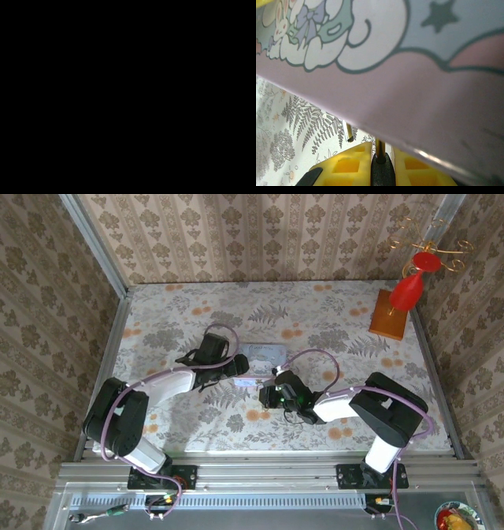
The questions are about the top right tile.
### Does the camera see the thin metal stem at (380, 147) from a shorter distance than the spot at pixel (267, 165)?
Yes.

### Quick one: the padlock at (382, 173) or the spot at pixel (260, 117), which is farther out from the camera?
The spot at pixel (260, 117) is the farther one.

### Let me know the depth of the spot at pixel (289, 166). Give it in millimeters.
183 millimeters.

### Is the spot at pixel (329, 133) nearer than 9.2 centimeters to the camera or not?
No.

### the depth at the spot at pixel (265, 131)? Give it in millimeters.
246 millimeters or so.

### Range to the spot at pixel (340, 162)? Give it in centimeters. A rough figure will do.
Around 7 centimeters.

